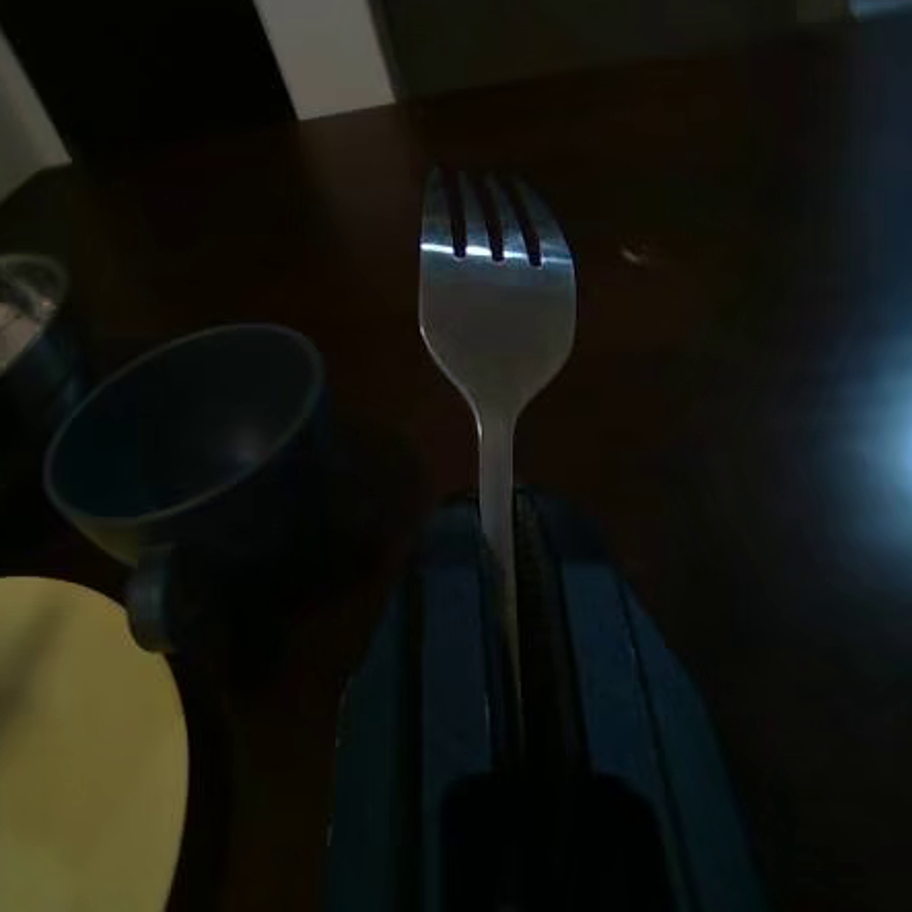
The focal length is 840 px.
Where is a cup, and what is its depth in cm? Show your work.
Position in the image: (211, 495)
Edge pixels: (100, 545), (323, 409)
Size in pixels = √((323 - 100)² + (545 - 409)²) = 261 px
Actual size ≈ 7.3 cm
Depth = focal length · actual size / size in pixels = 840 · 7.3 / 261 = 23.5 cm
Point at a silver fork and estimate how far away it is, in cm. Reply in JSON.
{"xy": [495, 289], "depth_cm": 12.7}
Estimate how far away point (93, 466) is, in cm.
26.7
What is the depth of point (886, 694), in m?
0.182
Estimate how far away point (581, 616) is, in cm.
7.7
